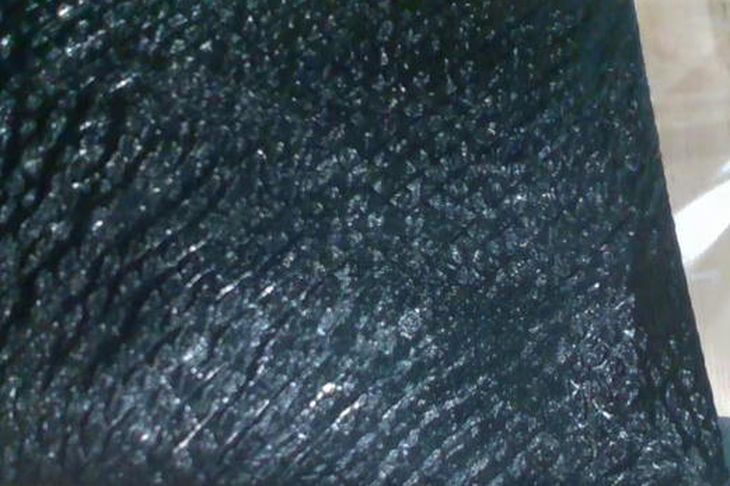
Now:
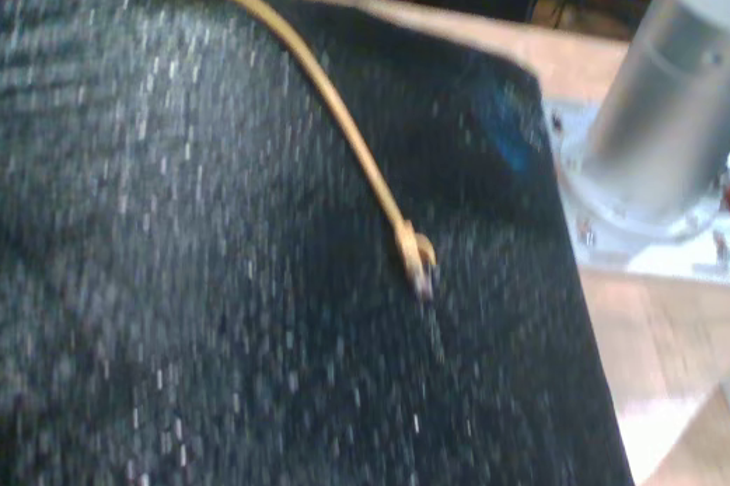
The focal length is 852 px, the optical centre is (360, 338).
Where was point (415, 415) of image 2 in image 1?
out of view
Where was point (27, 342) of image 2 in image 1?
out of view
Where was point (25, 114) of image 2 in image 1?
out of view
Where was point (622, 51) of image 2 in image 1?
out of view
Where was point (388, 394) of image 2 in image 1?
out of view
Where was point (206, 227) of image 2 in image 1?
out of view
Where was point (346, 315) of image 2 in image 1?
out of view
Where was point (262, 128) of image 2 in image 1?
out of view
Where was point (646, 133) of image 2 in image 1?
out of view
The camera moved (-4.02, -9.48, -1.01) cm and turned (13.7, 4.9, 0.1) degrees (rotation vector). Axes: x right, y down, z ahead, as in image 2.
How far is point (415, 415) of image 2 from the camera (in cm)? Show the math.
In image 1: out of view, so can't triangulate
Estimated depth ≈ 37.1 cm
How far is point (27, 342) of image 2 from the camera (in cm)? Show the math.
In image 1: out of view, so can't triangulate
Estimated depth ≈ 36.0 cm
